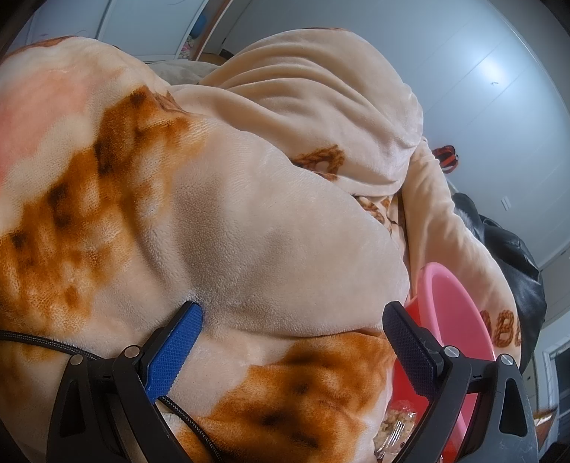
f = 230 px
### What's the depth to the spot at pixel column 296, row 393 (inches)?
roughly 3.6 in

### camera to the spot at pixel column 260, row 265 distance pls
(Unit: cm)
roughly 9.8 cm

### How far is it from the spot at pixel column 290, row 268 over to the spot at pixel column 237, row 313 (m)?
roughly 0.032 m

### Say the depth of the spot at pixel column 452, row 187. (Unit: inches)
roughly 68.0 in

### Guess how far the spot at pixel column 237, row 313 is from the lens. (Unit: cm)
roughly 9.8 cm

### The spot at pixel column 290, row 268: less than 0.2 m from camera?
yep

